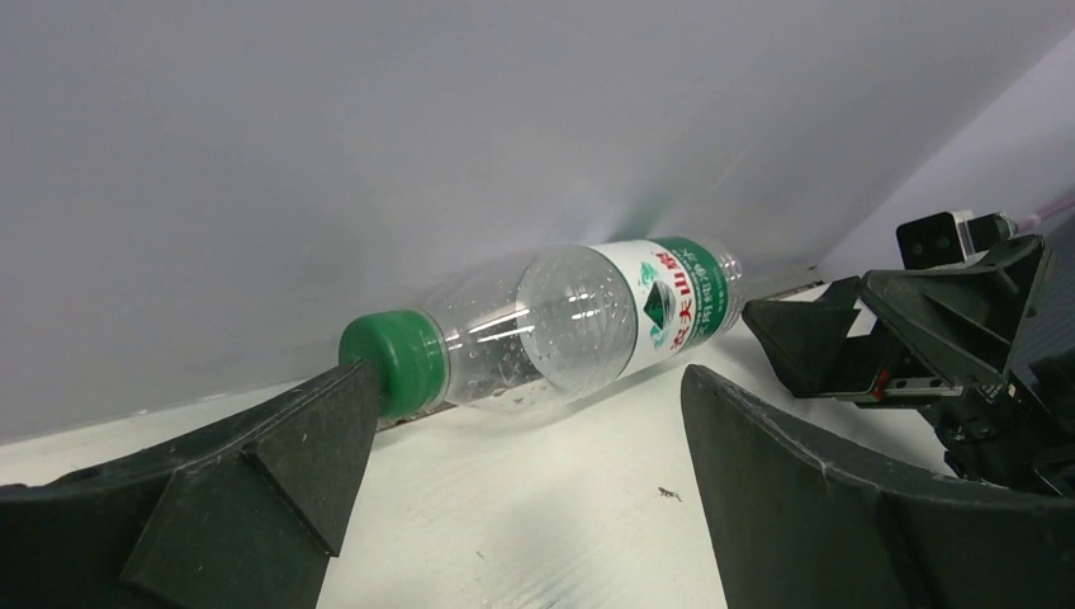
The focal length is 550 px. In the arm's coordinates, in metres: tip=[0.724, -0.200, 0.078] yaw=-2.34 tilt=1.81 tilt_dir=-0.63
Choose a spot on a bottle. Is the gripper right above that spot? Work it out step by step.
Bottle: at (562, 317)
Going straight down, the gripper lands at: (437, 492)
Gap right in the picture ≈ 0.020 m
Gap up in the picture ≈ 0.054 m
Picture right, in the arm's axes = (cos(yaw), sin(yaw)) = (cos(-2.34), sin(-2.34)) = (-0.696, -0.718)
Picture up, in the arm's axes = (-sin(yaw), cos(yaw)) = (0.718, -0.696)
Move = gap right × picture right + gap up × picture up = 0.020 × (-0.696, -0.718) + 0.054 × (0.718, -0.696) = (0.025, -0.052) m
Goal = tip + move = (0.724, -0.200) + (0.025, -0.052) = (0.749, -0.252) m
Length of the move = √(0.025² + (-0.052)²) = 0.058 m
Lined up (within 0.02 m)? 0.058 ≥ 0.02, so no
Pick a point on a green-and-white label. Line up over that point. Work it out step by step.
Green-and-white label: at (669, 269)
Going straight down, the gripper lands at: (437, 492)
Gap right in the picture ≈ 0.065 m
Gap up in the picture ≈ 0.101 m
Picture right, in the arm's axes = (cos(yaw), sin(yaw)) = (cos(-2.34), sin(-2.34)) = (-0.696, -0.718)
Picture up, in the arm's axes = (-sin(yaw), cos(yaw)) = (0.718, -0.696)
Move = gap right × picture right + gap up × picture up = 0.065 × (-0.696, -0.718) + 0.101 × (0.718, -0.696) = (0.027, -0.117) m
Goal = tip + move = (0.724, -0.200) + (0.027, -0.117) = (0.751, -0.317) m
Length of the move = √(0.027² + (-0.117)²) = 0.120 m
Lined up already (within 0.02 m)? 0.120 ≥ 0.02, so no
